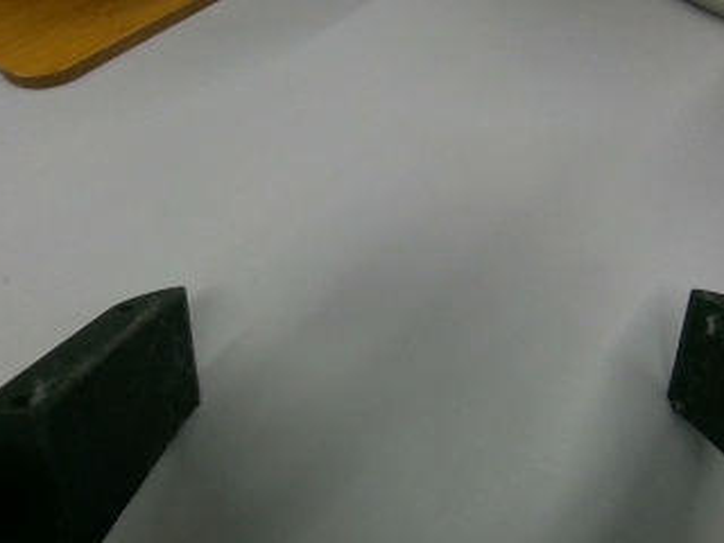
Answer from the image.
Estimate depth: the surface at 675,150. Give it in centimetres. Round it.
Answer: Around 12 cm.
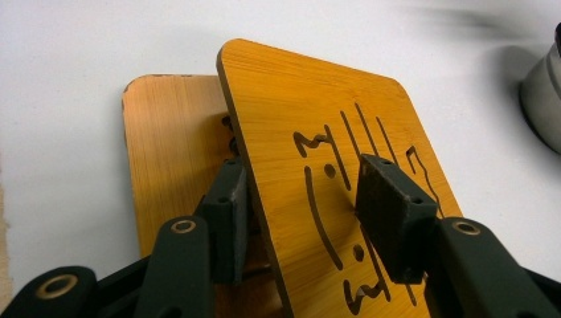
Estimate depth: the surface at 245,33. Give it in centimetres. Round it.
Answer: Around 17 cm.
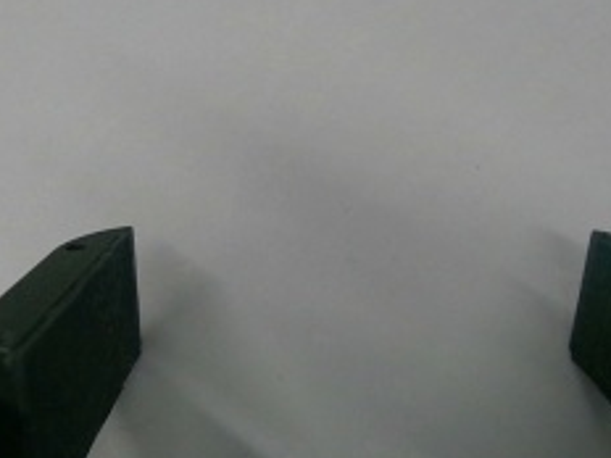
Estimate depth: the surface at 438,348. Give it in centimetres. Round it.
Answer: Around 10 cm.
